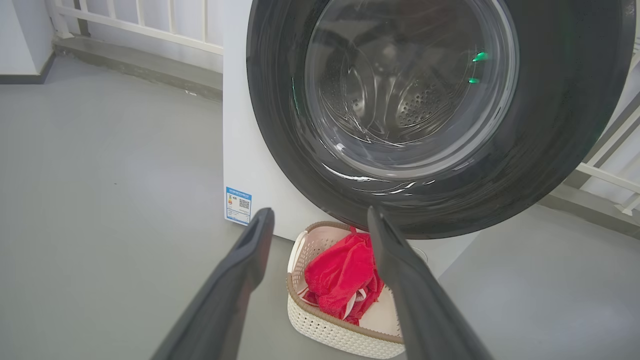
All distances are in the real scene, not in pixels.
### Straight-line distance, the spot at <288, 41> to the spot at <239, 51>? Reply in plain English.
From the spot at <288, 41> to the spot at <239, 51> it is 9.7 cm.

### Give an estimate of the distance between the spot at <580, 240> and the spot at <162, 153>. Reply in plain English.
Going straight from the spot at <580, 240> to the spot at <162, 153> covers 174.0 cm.

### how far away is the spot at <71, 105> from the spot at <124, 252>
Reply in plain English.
From the spot at <124, 252> to the spot at <71, 105> it is 86.4 cm.

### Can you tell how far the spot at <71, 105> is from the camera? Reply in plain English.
The camera is separated from the spot at <71, 105> by 96.3 cm.

